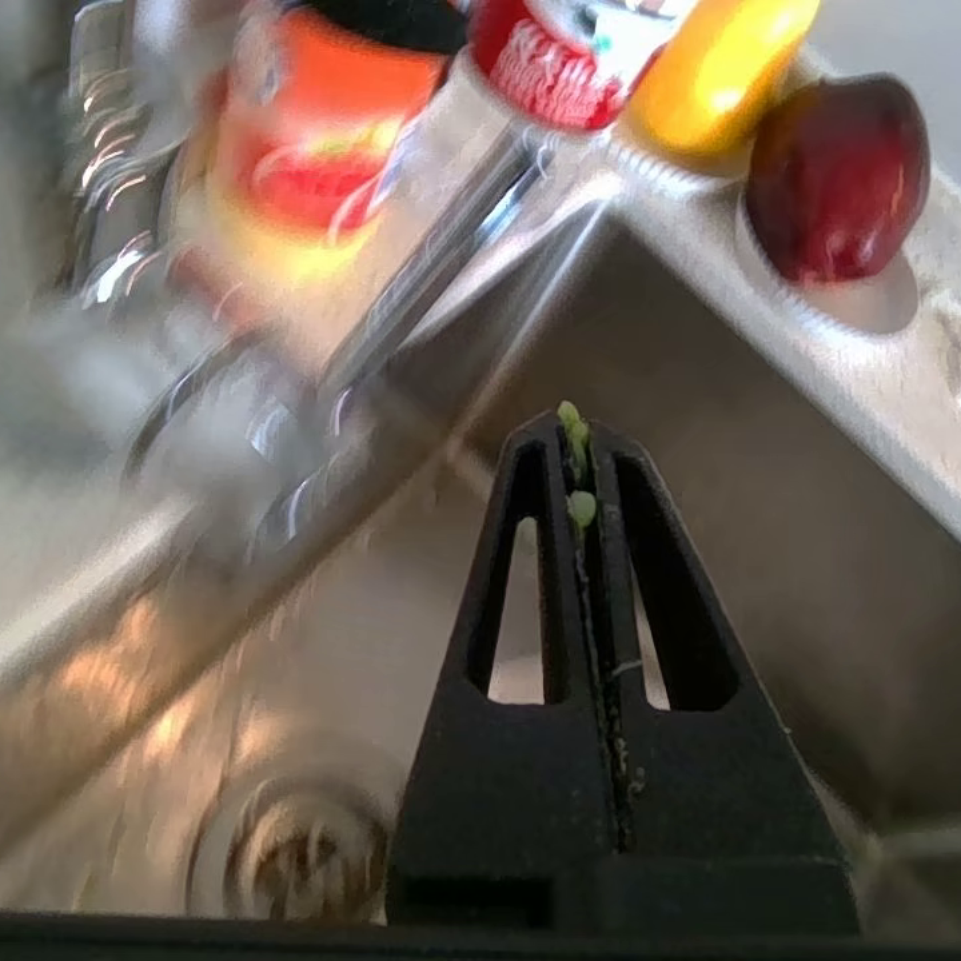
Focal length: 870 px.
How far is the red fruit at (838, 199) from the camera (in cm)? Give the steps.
Physical size ≈ 9.3 cm
Edges: (827, 80), (846, 282)
Size in pixels = √((846 - 827)² + (282 - 80)²) = 203 px
Distance from the camera = focal length · physical size / size in pixels = 870 · 9.3 / 203 = 39.9 cm
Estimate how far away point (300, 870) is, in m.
0.43
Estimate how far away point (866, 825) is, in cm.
58.3
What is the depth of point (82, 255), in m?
0.18
